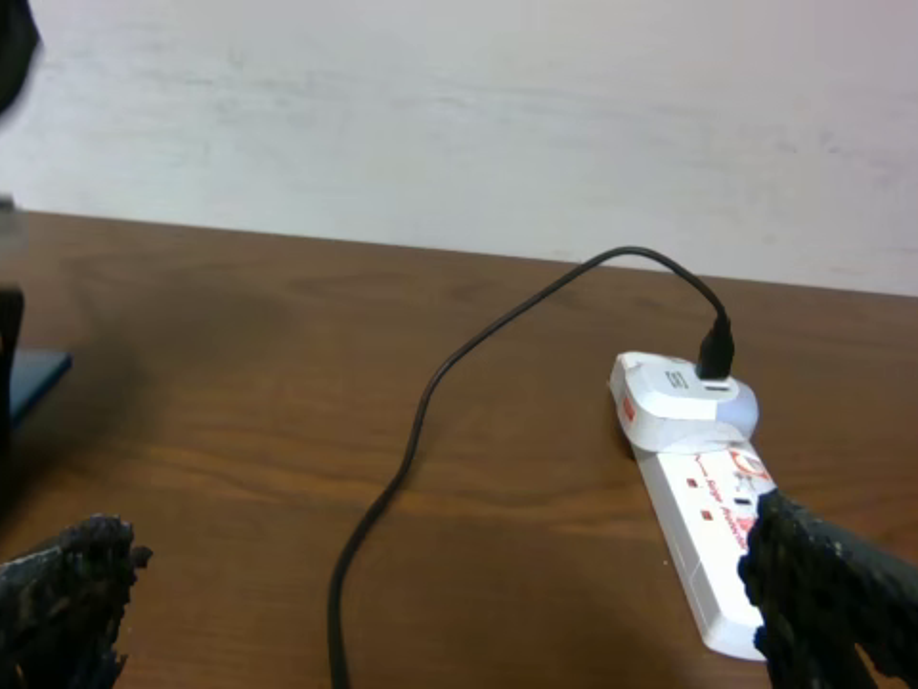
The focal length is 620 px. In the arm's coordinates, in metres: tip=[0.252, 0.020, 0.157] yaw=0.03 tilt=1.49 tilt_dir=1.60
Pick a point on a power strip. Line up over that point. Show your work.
Power strip: pixel (687, 418)
Going straight down, the gripper lands: below the image
Offset right in the image ≈ 0.152 m
Offset up in the image ≈ 0.212 m
Image right, in the arm's axes = (cos(yaw), sin(yaw)) = (cos(0.03), sin(0.03)) = (1.000, 0.030)
Image up, in the arm's axes = (-sin(yaw), cos(yaw)) = (-0.030, 1.000)
Move = offset right · image right + offset up · image up = 0.152 · (1.000, 0.030) + 0.212 · (-0.030, 1.000) = (0.146, 0.217) m
Goal = tip + move = (0.252, 0.020) + (0.146, 0.217) = (0.398, 0.237) m
Length of the move = √(0.146² + 0.217²) = 0.262 m
Already lined up (within 0.02 m)? 0.262 ≥ 0.02, so no
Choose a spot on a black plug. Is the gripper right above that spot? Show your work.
Black plug: pixel (718, 347)
Going straight down, the gripper lands: below the image
Offset right in the image ≈ 0.179 m
Offset up in the image ≈ 0.252 m
Image right, in the arm's axes = (cos(yaw), sin(yaw)) = (cos(0.03), sin(0.03)) = (1.000, 0.030)
Image up, in the arm's axes = (-sin(yaw), cos(yaw)) = (-0.030, 1.000)
Move = offset right · image right + offset up · image up = 0.179 · (1.000, 0.030) + 0.252 · (-0.030, 1.000) = (0.171, 0.257) m
Goal = tip + move = (0.252, 0.020) + (0.171, 0.257) = (0.423, 0.277) m
Length of the move = √(0.171² + 0.257²) = 0.309 m
Lined up (within 0.02 m)? 0.309 ≥ 0.02, so no
